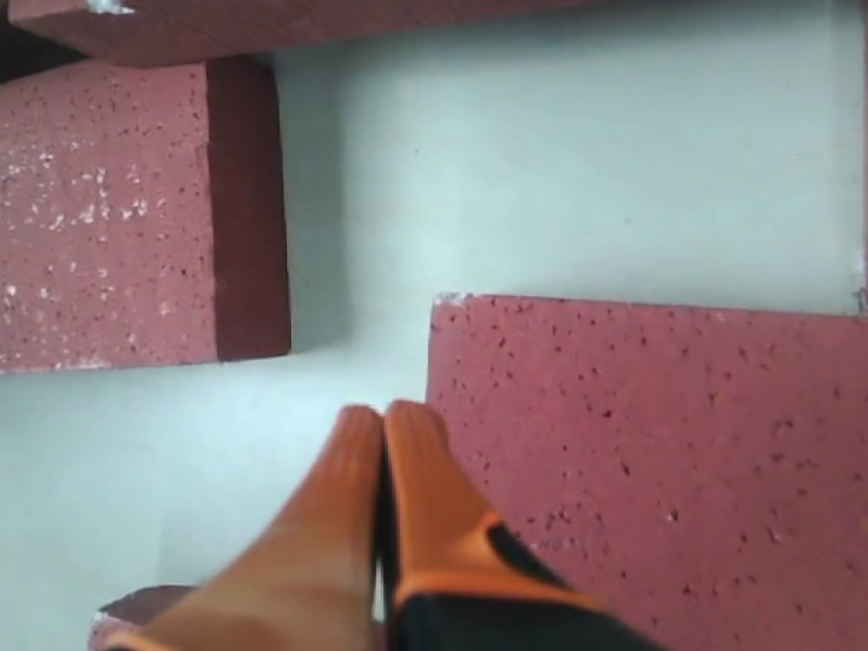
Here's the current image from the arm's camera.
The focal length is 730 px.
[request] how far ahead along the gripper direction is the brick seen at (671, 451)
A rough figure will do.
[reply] Approximately 54 millimetres
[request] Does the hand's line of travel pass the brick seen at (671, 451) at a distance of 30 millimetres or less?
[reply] No
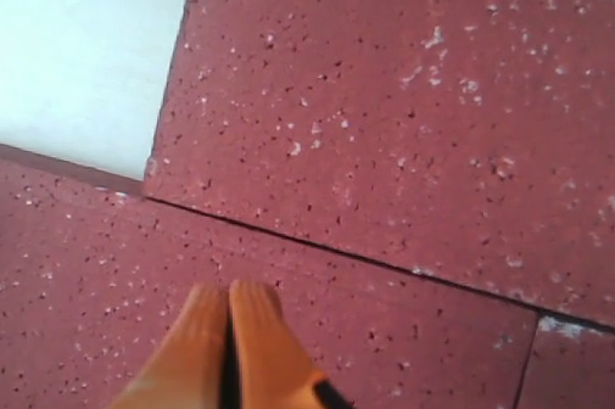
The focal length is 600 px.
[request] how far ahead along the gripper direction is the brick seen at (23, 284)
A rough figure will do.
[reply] Approximately 89 millimetres
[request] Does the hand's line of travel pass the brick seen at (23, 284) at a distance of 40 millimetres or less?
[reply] No
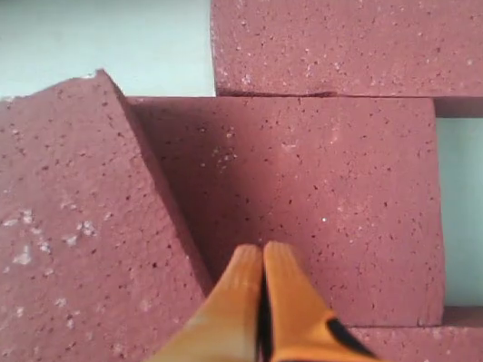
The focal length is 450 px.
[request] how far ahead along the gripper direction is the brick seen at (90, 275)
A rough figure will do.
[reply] Approximately 50 millimetres
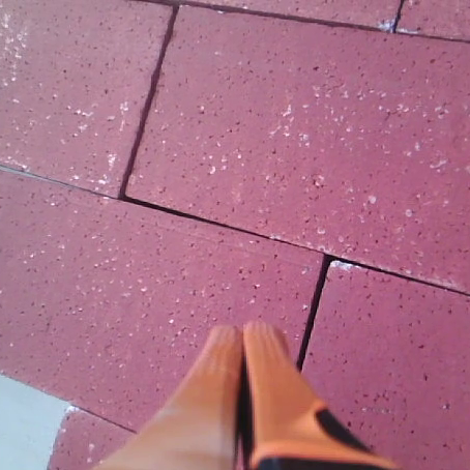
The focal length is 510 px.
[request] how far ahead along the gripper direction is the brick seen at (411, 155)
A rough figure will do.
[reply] Approximately 147 millimetres
